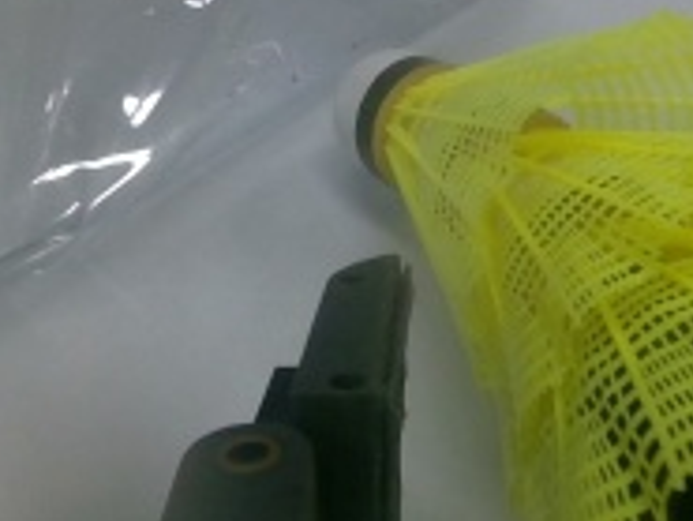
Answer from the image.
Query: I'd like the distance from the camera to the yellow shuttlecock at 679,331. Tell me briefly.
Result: Somewhere near 8.1 centimetres.
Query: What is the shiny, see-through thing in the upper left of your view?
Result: It is a piece of clear plastic, like a bag or wrapper.
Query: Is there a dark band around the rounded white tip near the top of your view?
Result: Yes, there is a dark band.
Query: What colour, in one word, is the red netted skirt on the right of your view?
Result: Yellow
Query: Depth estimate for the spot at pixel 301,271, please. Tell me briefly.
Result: It's 16.1 centimetres away.
